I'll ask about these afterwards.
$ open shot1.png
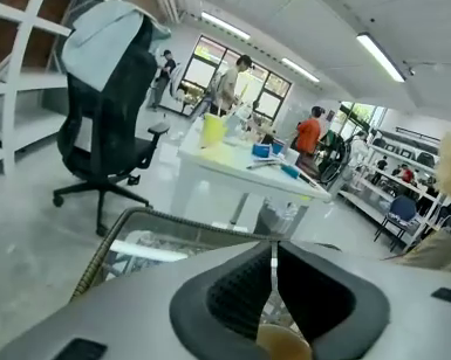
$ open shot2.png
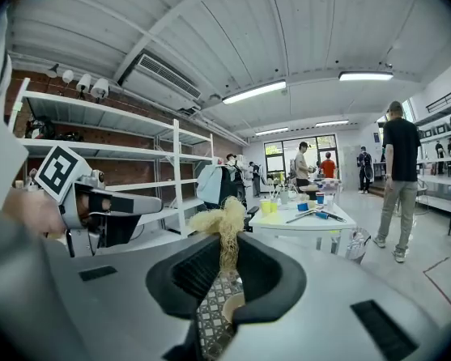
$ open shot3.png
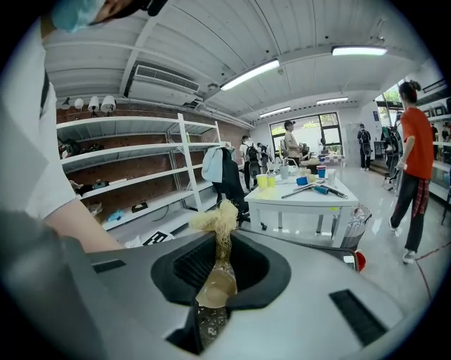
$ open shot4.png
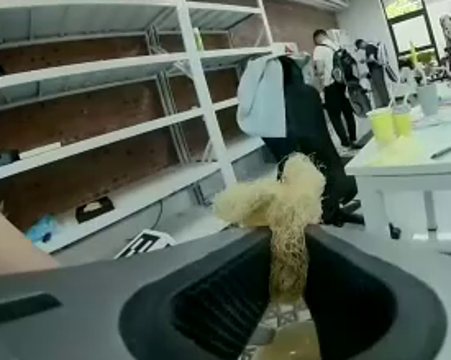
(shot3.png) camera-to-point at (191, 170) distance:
1.83 metres
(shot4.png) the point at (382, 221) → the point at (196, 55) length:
1.66 metres
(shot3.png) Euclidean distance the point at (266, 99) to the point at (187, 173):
3.56 metres
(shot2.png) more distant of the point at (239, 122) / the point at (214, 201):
the point at (239, 122)
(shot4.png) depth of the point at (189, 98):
2.39 metres
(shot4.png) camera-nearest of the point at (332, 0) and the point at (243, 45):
the point at (243, 45)
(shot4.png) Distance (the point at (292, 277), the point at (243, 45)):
3.15 metres
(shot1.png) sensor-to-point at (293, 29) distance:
2.57 metres
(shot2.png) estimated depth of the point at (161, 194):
2.14 metres
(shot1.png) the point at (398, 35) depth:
1.14 metres
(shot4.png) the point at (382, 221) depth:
0.60 metres
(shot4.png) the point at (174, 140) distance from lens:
2.35 metres
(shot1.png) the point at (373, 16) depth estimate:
1.17 metres
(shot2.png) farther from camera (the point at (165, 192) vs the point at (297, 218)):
the point at (165, 192)
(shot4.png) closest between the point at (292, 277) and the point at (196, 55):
the point at (292, 277)
